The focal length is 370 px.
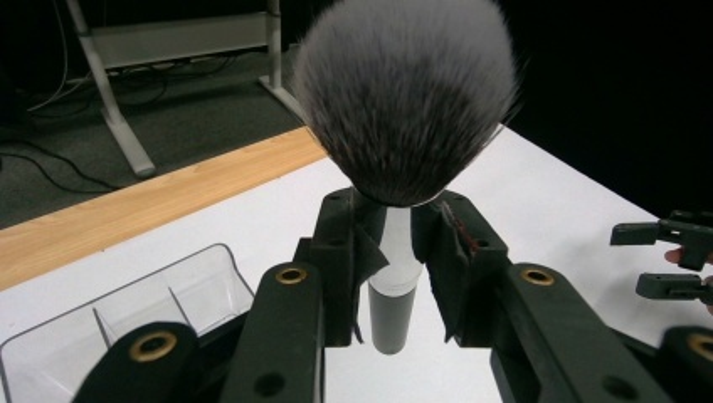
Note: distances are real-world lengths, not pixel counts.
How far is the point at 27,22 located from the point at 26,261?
1625 mm

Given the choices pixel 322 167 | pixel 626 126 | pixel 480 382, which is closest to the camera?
pixel 480 382

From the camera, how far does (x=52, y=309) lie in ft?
1.009

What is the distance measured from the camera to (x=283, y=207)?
43.0cm

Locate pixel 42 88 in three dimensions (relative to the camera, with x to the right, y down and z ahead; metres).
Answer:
(-1.366, -0.495, 1.574)

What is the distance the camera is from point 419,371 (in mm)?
315

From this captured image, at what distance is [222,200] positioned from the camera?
1.389ft

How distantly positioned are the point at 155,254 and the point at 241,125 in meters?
1.403

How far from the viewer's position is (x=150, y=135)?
151.8cm

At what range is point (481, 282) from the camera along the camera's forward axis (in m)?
0.075

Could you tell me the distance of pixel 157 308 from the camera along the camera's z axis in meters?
0.253

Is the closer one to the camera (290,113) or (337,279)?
(337,279)

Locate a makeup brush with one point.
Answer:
(401, 136)

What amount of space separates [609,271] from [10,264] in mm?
643

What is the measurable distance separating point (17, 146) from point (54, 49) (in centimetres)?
45.6

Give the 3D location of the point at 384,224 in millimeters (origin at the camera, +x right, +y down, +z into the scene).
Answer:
(7, 6, 91)

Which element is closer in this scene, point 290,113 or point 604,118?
point 604,118

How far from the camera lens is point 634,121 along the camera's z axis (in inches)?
27.20
